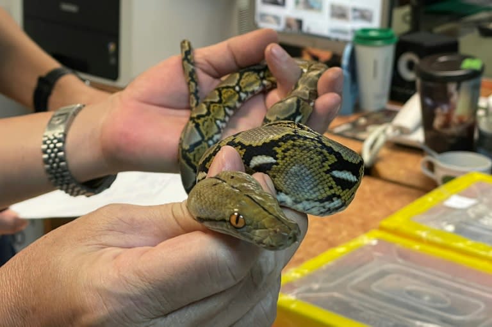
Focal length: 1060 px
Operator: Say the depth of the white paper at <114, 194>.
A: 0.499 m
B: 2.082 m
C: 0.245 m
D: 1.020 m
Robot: D
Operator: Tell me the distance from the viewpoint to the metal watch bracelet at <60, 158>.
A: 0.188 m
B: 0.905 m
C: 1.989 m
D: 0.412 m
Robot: B
